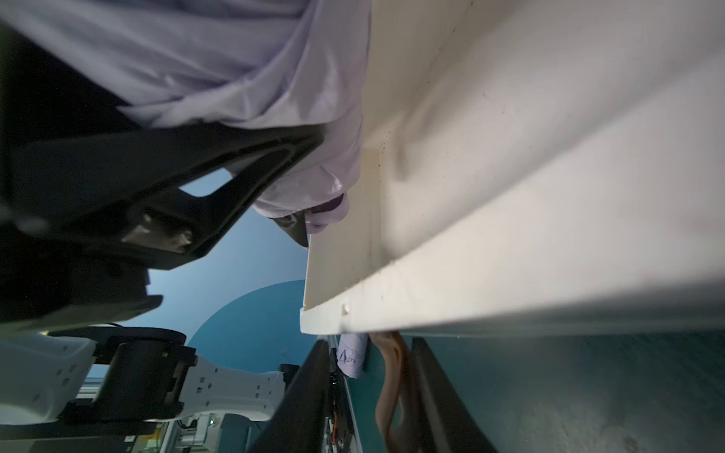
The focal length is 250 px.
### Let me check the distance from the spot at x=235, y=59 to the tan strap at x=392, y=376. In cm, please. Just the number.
9.5

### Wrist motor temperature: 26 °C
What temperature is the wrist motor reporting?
26 °C

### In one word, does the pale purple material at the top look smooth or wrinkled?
wrinkled

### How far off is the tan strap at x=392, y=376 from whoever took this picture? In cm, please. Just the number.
8.3

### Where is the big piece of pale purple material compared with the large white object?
It is next to the large white object, on its left side.

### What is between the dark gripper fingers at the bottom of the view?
a tan strap-like strip

